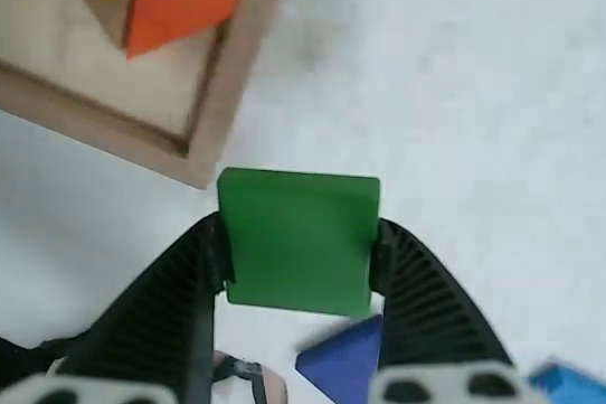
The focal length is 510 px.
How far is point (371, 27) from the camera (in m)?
0.150
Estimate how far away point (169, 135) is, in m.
0.171
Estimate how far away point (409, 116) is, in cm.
16.4
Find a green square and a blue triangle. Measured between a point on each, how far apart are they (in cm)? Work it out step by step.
Green square: at (296, 244), depth ≈ 12.4 cm
Blue triangle: at (348, 368), depth ≈ 22.5 cm
Gap in the image plane ≈ 7.6 cm
Depth gap = 22.5 - 12.4 = 10.1 cm
Total distance = √(gap in the image plane² + depth gap²) = √(7.6² + 10.1²) = 12.6 cm
